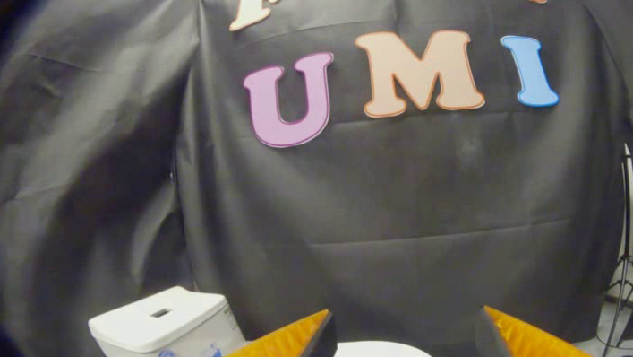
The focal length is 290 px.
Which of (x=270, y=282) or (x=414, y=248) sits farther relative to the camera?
(x=270, y=282)

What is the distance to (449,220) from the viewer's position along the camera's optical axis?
76.5cm

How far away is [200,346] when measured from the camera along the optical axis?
43.7 centimetres

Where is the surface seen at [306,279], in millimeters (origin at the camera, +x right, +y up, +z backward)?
(-46, -354, -873)

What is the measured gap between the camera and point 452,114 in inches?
30.61

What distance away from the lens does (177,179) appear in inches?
35.31

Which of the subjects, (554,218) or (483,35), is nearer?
(554,218)

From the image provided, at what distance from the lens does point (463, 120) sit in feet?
2.520

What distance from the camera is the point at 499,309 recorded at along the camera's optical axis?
0.681 metres

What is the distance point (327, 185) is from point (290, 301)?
44.8 cm

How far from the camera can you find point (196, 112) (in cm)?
95.9

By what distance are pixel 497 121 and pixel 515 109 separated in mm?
82

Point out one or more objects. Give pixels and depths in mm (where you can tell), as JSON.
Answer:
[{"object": "white cistern", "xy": [157, 330]}, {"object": "thin tripod stand", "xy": [626, 263], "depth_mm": 564}]

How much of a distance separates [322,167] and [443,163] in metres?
0.355

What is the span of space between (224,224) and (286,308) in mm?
371

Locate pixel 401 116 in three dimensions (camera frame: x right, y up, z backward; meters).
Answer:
(0.238, 0.212, -0.815)

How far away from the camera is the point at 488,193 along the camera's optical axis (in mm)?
736
